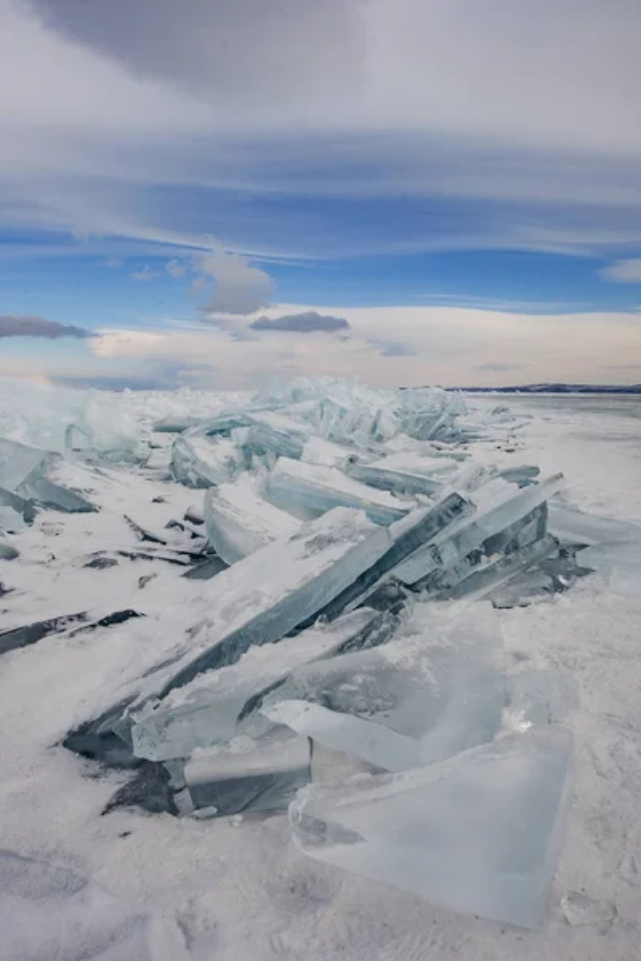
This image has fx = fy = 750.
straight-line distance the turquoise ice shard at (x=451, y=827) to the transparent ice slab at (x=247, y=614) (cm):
118
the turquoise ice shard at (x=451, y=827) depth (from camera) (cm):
178
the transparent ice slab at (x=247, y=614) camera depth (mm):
2756
